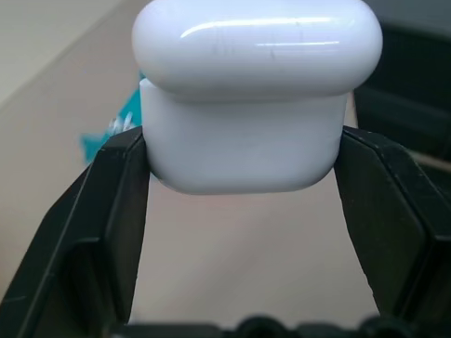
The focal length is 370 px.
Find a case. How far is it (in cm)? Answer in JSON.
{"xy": [257, 90], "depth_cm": 7.4}
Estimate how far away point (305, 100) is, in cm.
8.1
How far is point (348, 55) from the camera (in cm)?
7.1
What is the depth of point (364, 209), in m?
0.079
